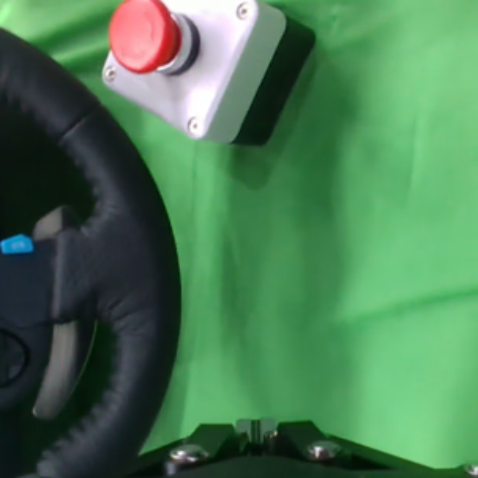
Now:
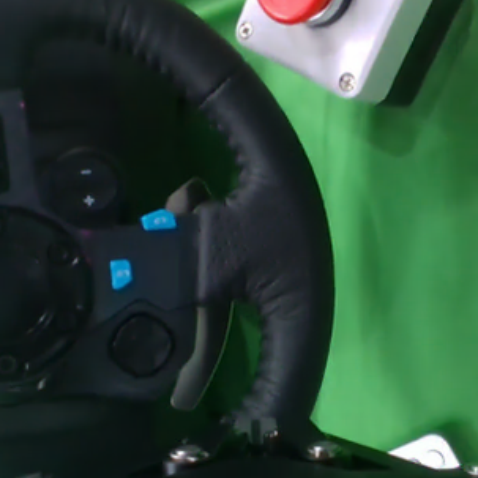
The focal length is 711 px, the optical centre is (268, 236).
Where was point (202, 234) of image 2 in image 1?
[58, 257]
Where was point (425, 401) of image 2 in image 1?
[273, 406]
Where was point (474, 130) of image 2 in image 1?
[316, 169]
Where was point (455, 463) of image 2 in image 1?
hidden
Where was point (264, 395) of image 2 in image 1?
[110, 404]
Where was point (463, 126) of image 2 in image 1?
[307, 165]
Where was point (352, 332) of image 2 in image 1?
[213, 346]
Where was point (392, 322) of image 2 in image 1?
[247, 338]
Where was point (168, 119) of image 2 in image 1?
[47, 147]
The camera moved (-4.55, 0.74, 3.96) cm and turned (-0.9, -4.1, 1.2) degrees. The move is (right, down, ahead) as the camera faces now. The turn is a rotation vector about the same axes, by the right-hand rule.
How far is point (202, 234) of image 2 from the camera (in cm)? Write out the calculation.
In image 1: (58, 257)
Lens distortion: small
Corrected for the turn = (58, 257) rotated by (0.9, 4.1, -1.2) degrees = (113, 249)
Disparity in x = 113 − 202 = -89 px
Pixels from centre = 113 − 268 = -155 px
Depth = (focal length × move right − pixels from centre × move ahead) / disparity = (711 × (-4.55) − (-155) × 3.96) / (-89) = (-3235.05 − (-613.8)) / (-89) = -2621.25 / (-89) = 29.5 cm
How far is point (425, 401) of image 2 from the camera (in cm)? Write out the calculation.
In image 1: (273, 406)
Lens distortion: small
Corrected for the turn = (273, 406) rotated by (0.9, 4.1, -1.2) degrees = (327, 394)
Disparity in x = 327 − 425 = -98 px
Pixels from centre = 327 − 268 = 59 px
Depth = (focal length × move right − pixels from centre × move ahead) / disparity = (711 × (-4.55) − 59 × 3.96) / (-98) = (-3235.05 − 233.64) / (-98) = -3468.69 / (-98) = 35.4 cm
